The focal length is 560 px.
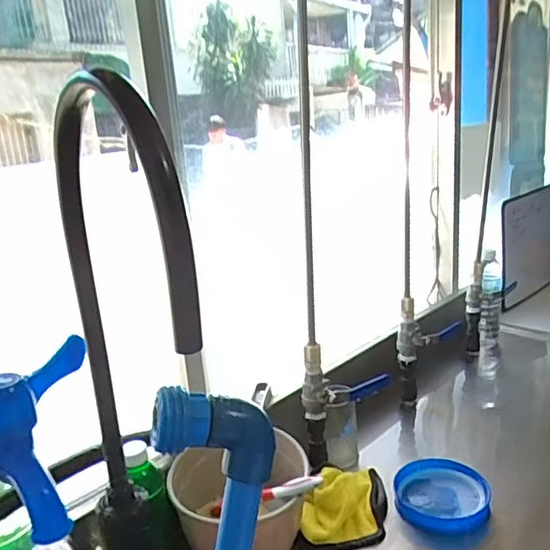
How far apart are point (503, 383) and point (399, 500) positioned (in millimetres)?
554

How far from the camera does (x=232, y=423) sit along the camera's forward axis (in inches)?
11.51

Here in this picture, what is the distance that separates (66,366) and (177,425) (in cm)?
8.5

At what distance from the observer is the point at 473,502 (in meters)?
0.724

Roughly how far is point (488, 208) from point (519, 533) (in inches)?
35.93

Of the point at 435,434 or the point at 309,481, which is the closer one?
the point at 309,481

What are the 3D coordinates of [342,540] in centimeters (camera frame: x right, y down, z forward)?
(8.3, 32.5, 68.6)

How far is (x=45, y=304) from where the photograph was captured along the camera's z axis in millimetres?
615

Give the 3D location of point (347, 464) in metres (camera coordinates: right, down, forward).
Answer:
(0.107, 0.280, 0.826)

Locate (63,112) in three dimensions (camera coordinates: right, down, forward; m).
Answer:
(-0.156, -0.120, 0.414)

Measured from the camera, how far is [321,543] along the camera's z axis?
0.685 meters

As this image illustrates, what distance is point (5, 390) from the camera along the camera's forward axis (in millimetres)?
288

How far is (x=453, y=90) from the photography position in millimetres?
1206

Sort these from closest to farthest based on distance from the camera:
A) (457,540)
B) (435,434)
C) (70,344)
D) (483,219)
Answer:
(70,344), (457,540), (435,434), (483,219)

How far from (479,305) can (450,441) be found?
11.33 inches

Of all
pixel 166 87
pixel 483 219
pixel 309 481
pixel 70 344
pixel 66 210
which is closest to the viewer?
pixel 70 344

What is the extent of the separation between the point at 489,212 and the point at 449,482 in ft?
2.905

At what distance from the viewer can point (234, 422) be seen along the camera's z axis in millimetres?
293

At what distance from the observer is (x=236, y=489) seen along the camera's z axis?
0.298 meters

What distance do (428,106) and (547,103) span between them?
0.551 metres

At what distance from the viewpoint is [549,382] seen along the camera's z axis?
1.057 m

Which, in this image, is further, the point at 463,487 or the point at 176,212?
the point at 463,487
